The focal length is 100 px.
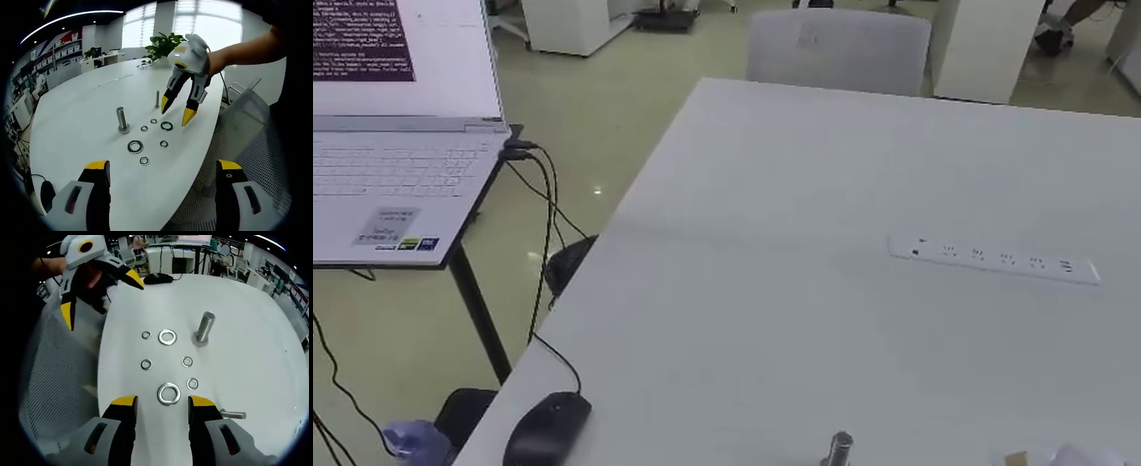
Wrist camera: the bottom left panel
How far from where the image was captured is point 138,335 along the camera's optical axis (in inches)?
8.04

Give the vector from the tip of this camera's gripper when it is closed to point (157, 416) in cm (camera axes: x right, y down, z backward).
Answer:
(-0.5, 3.3, -0.6)

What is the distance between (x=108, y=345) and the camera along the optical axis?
202mm

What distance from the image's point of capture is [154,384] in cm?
15.6

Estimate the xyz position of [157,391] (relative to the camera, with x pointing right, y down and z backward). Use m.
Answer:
(0.000, 0.060, -0.150)

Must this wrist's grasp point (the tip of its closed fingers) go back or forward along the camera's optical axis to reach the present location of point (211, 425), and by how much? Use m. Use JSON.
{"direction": "back", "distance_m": 0.075}

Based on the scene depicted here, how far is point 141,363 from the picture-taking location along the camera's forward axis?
174mm

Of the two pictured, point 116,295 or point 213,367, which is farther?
point 116,295

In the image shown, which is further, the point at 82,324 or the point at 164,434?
the point at 82,324

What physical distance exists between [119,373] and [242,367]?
23.4 centimetres

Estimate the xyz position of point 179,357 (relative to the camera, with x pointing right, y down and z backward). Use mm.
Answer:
(37, 9, -173)

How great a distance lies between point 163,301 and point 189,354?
0.170 metres

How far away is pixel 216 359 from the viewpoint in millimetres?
165

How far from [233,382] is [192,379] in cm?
8.1

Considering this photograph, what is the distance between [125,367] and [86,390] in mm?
96

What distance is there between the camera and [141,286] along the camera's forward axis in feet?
0.551

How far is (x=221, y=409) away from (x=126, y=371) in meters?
0.174

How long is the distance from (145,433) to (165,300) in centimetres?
30.1

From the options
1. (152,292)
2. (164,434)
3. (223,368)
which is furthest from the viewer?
(152,292)

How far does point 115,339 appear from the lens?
0.678ft

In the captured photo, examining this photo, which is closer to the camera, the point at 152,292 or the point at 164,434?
the point at 164,434

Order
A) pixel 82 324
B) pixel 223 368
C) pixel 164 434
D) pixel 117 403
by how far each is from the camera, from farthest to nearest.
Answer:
pixel 82 324, pixel 223 368, pixel 164 434, pixel 117 403

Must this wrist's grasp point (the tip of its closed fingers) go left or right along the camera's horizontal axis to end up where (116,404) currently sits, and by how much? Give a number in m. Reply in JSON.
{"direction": "left", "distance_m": 0.043}

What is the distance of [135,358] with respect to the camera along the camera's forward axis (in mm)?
180

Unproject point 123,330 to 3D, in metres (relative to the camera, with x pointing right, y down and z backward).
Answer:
(-0.078, -0.051, -0.217)

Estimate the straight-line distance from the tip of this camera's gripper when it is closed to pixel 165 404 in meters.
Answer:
0.023

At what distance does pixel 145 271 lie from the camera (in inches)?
80.78
